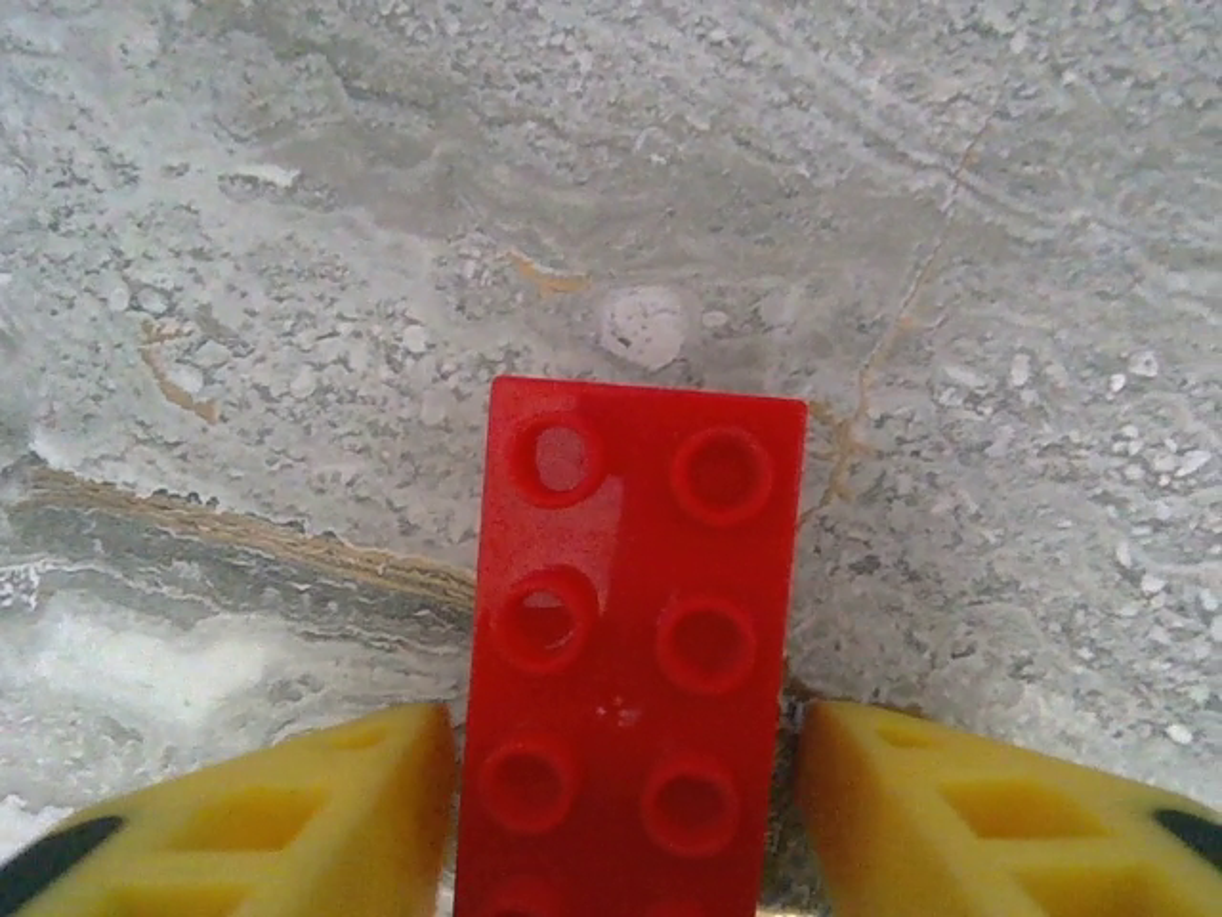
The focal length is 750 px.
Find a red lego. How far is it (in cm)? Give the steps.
Position in the image: (642, 505)
Edges: (474, 645), (780, 669)
Size in pixels = sqrt((780 - 474)^2 + (669 - 645)^2) = 307 px
Real size: about 3.1 cm
Distance = focal length * real size / size in pixels = 750 * 3.1 / 307 = 7.6 cm
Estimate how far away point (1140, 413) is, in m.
0.086
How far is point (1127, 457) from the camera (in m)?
0.087
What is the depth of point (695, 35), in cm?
9.0
